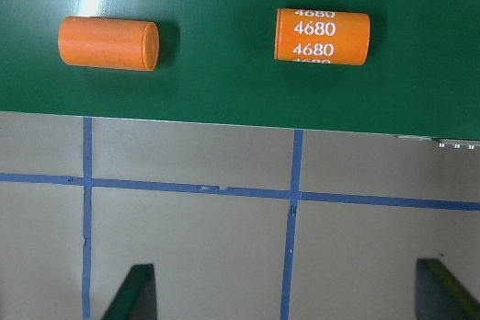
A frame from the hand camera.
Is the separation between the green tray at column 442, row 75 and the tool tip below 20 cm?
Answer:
no
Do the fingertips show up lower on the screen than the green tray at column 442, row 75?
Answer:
yes
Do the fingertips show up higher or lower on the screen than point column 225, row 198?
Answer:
lower
